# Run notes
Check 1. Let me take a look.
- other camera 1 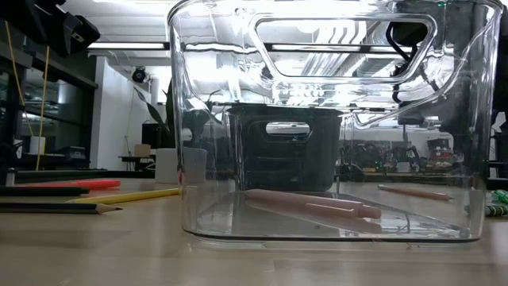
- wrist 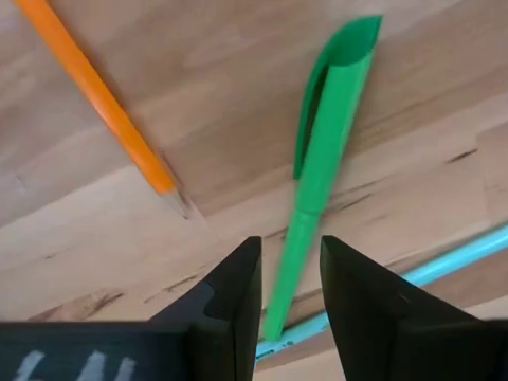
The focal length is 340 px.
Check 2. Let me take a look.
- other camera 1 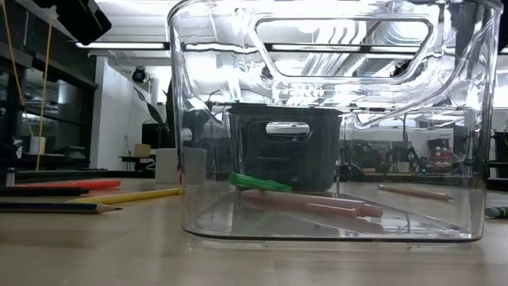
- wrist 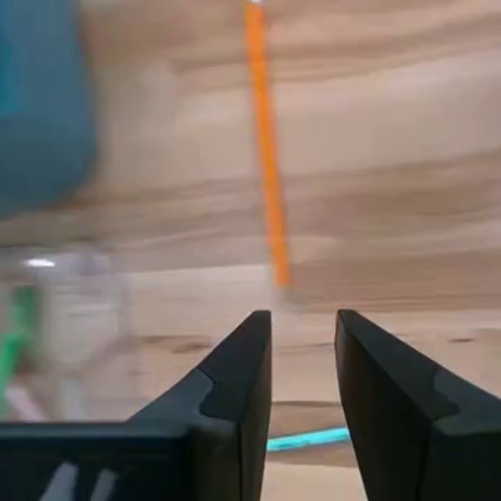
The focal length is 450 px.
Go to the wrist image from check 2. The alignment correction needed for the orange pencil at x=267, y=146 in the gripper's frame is 1.0 cm to the left and 2.0 cm up.
